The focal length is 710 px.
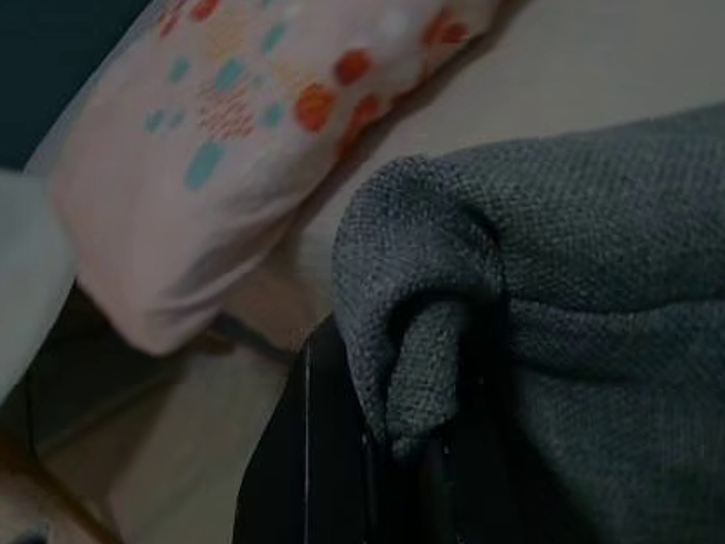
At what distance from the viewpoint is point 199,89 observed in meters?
0.568

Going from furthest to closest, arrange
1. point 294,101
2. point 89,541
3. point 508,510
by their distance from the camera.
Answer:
point 89,541 → point 294,101 → point 508,510

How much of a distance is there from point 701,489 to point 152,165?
0.533 metres

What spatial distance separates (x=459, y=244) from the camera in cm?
8.1

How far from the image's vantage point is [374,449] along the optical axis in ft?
0.251

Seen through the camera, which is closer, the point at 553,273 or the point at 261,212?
the point at 553,273

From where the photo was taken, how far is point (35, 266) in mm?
840

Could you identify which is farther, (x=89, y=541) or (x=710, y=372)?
(x=89, y=541)

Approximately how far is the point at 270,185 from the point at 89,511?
0.757 metres

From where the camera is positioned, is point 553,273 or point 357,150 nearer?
point 553,273

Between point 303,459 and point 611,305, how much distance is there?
1.52 inches

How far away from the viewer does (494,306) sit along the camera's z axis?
0.084 meters

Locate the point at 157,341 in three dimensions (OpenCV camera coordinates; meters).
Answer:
(-0.159, 0.054, 0.544)

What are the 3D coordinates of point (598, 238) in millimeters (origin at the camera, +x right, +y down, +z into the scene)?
(26, -4, 79)

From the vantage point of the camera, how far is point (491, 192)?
8.2 centimetres

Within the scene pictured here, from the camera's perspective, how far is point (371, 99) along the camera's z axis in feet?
1.816

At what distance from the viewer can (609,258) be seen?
80 mm

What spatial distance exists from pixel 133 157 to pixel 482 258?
0.554m

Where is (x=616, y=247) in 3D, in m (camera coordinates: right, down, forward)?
(0.028, -0.003, 0.079)

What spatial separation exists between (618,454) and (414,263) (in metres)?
0.036

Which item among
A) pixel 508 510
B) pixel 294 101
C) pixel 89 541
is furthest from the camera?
pixel 89 541

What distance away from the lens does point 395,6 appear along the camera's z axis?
529 mm

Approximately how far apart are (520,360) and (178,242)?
0.473 metres
